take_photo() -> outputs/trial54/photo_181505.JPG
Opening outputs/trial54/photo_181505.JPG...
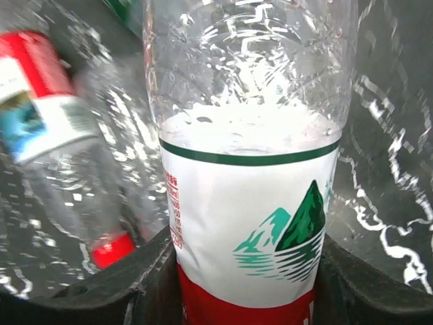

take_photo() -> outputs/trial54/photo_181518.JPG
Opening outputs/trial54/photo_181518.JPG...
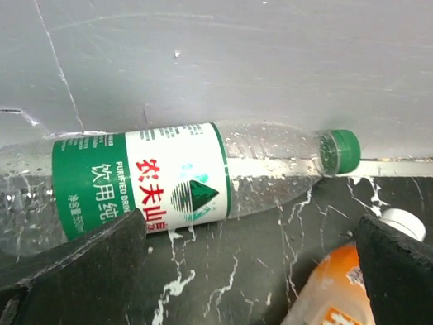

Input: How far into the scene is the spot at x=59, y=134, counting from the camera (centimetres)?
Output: 25.5 cm.
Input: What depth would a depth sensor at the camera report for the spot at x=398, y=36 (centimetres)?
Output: 18.3 cm.
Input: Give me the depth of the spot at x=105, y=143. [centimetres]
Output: 20.0 cm.
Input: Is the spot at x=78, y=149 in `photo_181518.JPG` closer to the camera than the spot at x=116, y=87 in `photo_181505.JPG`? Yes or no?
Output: Yes.
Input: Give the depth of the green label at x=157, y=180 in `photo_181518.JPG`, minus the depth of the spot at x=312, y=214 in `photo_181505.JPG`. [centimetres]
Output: 9.9 cm.
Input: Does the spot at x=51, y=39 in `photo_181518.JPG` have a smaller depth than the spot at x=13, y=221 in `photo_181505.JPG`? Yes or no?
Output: Yes.
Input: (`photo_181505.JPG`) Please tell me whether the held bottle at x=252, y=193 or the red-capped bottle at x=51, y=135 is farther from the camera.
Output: The red-capped bottle.
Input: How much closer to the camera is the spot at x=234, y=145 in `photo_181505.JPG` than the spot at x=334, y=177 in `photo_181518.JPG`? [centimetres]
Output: 19.0 cm.
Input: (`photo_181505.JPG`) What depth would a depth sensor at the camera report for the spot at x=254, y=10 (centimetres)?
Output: 8.4 cm.
